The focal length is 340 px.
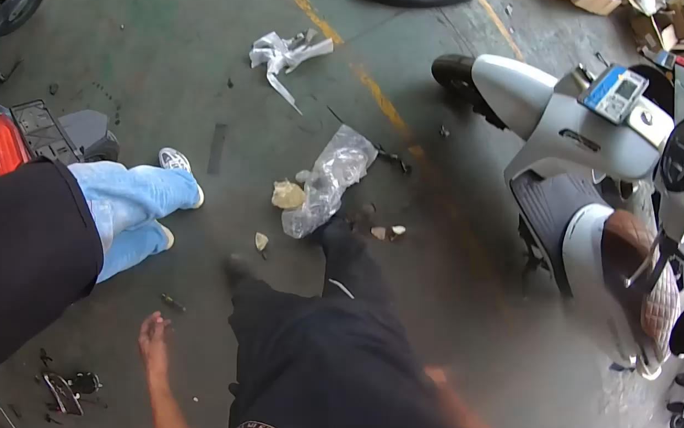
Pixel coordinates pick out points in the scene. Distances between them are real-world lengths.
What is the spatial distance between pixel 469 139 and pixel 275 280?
1015 millimetres

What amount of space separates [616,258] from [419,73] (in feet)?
3.53

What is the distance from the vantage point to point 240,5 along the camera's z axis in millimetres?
1176

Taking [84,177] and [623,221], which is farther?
[623,221]

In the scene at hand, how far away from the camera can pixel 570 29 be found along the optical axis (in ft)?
4.91

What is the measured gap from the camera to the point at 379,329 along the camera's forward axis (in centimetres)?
50.3

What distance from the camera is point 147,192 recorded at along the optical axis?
774 mm

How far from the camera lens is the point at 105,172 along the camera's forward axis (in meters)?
0.59

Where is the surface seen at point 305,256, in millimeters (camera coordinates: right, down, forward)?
(-141, 165, 1322)

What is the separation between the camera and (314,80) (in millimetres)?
1298

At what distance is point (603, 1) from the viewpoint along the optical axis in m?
1.26

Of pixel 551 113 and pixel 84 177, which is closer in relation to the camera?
pixel 84 177

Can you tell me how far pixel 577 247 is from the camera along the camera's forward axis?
110.0 cm

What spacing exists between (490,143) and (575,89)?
0.66 meters

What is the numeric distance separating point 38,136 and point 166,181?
435mm

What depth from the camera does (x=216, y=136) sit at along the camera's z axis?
125.1cm

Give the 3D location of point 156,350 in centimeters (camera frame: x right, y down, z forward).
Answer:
(-33.3, 24.5, 50.8)

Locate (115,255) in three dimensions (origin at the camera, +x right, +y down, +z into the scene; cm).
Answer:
(-66.9, 11.9, 83.6)

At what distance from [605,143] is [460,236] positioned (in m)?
0.91

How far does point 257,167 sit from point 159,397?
38.69 inches
